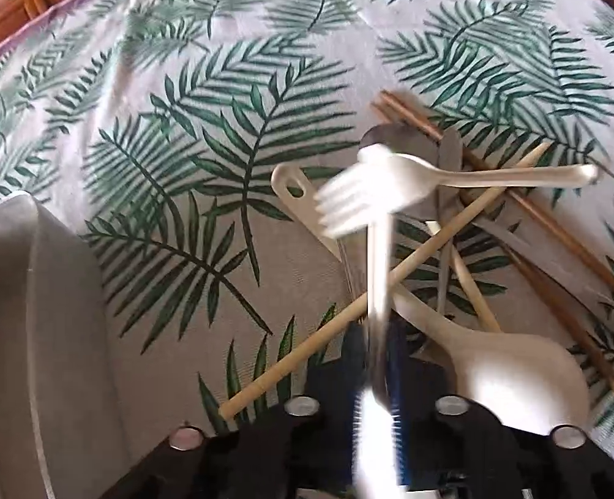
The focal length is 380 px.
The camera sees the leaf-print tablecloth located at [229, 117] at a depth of 20.9 cm.
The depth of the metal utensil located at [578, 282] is 13.4 cm.
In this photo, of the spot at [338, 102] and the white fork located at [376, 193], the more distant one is the spot at [338, 102].
